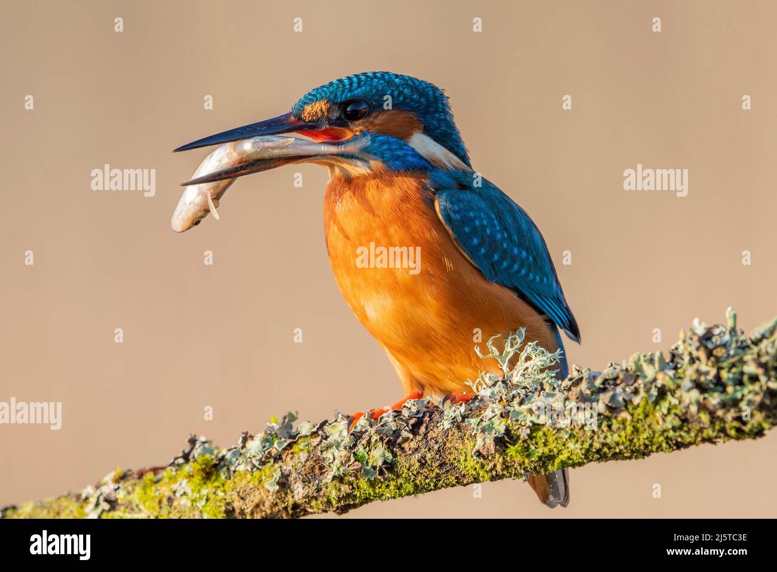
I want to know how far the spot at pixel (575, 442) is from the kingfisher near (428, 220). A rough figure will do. 9 centimetres
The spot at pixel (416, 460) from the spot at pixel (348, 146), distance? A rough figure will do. 9 centimetres
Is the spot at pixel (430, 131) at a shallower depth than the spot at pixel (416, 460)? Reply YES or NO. NO
